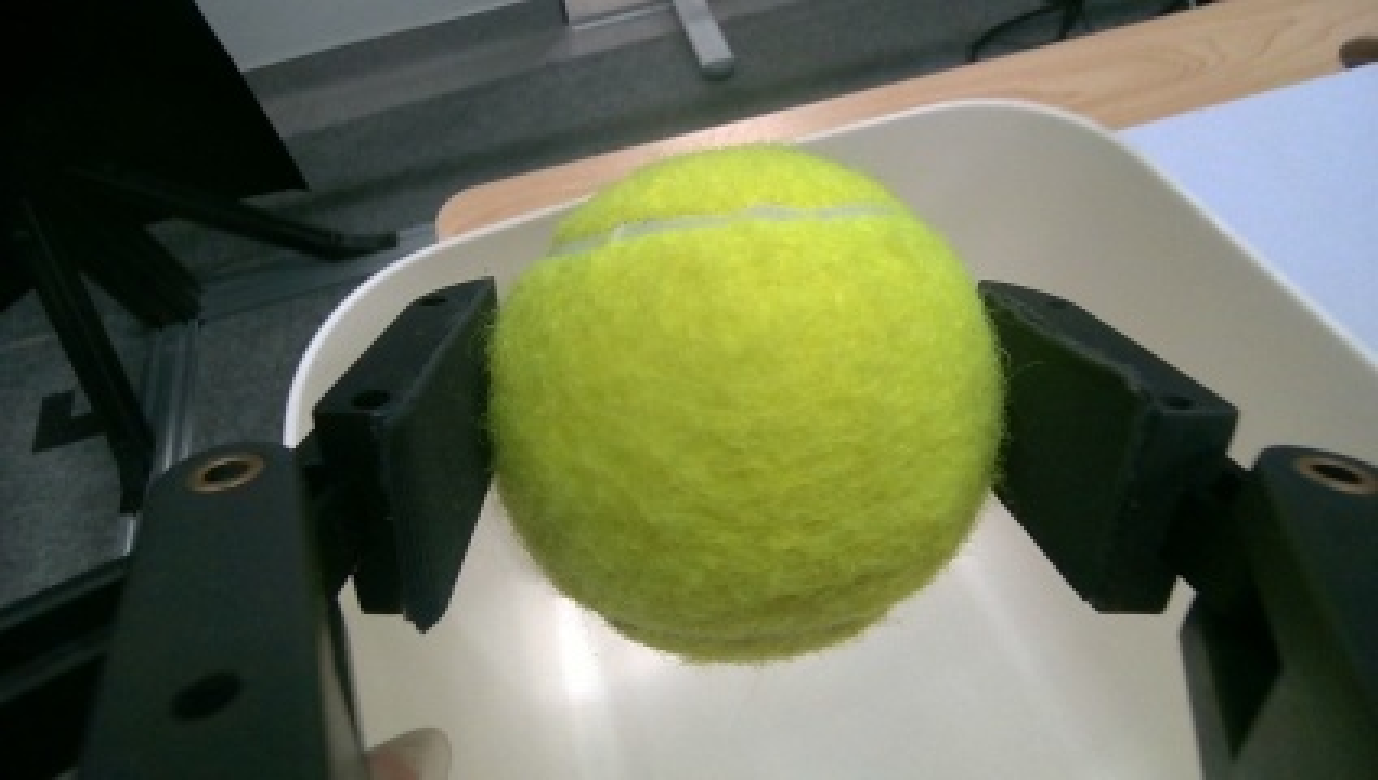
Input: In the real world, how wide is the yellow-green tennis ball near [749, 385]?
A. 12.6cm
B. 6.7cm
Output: B
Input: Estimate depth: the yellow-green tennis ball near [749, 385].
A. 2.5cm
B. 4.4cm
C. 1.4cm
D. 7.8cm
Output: D
